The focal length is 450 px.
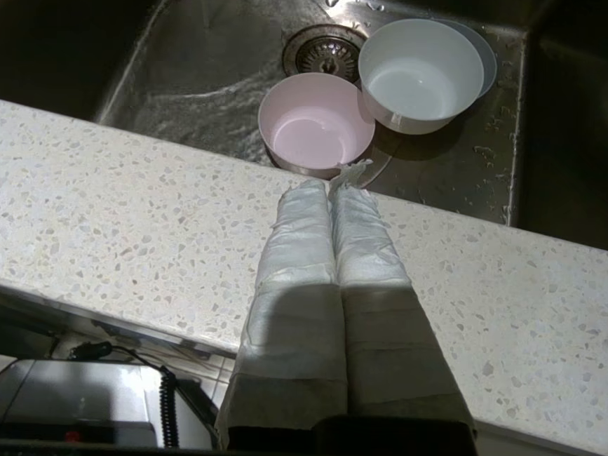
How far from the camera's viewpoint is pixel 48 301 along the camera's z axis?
0.209 m

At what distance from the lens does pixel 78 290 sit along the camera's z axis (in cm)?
20.9

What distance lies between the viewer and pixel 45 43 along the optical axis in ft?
1.296

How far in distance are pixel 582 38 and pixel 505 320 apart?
1.132 ft

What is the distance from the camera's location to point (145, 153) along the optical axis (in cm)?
24.2

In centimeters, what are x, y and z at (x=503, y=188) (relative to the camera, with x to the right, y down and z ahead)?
(20.6, -4.1, 47.8)

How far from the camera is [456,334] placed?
21.3 centimetres

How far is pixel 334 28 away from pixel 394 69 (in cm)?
12.4

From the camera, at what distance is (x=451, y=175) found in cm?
48.4

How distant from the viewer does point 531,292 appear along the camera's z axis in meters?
0.224

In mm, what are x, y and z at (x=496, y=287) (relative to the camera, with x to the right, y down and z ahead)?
(93, 29, 224)

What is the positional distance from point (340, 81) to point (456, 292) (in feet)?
1.048

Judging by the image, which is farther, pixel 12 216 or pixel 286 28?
pixel 286 28

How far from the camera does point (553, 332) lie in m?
0.217

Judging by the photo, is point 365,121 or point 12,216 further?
point 365,121

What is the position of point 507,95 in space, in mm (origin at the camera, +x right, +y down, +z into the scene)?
(230, -151, 522)

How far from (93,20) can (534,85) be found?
46.9 cm

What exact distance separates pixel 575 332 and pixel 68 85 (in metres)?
0.460

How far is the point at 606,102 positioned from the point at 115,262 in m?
0.384

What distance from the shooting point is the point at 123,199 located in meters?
0.230

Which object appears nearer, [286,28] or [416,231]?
[416,231]
